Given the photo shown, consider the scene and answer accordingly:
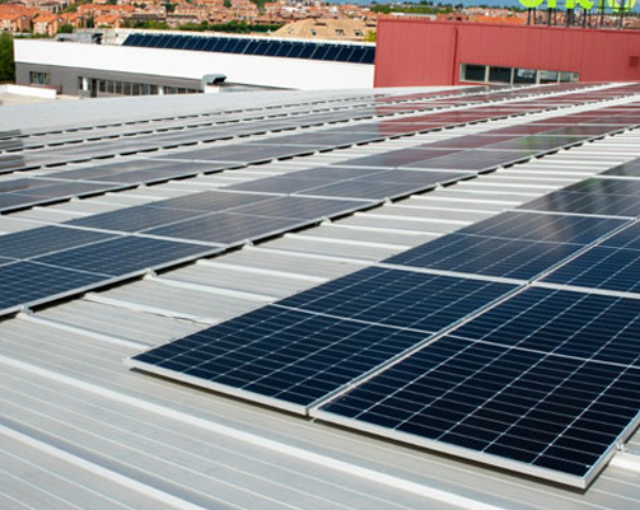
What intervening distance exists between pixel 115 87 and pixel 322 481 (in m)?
70.2

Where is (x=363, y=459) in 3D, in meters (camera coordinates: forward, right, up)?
(5.97, 0.34, -1.58)

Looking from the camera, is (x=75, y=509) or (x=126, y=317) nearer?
(x=75, y=509)

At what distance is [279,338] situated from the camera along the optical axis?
7.57m

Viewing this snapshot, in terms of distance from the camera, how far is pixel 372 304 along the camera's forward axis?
27.5ft

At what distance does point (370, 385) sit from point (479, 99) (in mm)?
29608

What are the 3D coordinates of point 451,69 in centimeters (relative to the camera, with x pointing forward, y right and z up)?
(4837, 853, 1208)

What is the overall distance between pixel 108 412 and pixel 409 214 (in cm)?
738

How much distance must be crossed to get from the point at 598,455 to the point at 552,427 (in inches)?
16.1

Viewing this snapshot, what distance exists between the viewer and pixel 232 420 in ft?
21.8

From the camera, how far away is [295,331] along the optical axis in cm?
773

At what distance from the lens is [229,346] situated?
7545 millimetres

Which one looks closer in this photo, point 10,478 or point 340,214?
point 10,478

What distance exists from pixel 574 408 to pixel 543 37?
142 feet

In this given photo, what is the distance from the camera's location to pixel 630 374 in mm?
6426

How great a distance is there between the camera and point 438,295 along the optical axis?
28.1 feet

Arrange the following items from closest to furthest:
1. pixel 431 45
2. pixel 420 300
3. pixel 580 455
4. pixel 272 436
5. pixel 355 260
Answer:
pixel 580 455
pixel 272 436
pixel 420 300
pixel 355 260
pixel 431 45

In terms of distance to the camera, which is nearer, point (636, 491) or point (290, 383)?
point (636, 491)

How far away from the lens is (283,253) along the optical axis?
11.0m

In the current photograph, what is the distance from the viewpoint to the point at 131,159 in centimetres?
1946

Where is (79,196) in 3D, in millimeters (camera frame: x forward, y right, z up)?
(14988, -4739, 1164)

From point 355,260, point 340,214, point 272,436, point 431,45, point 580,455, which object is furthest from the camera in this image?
point 431,45

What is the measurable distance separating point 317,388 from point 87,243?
6.10 metres
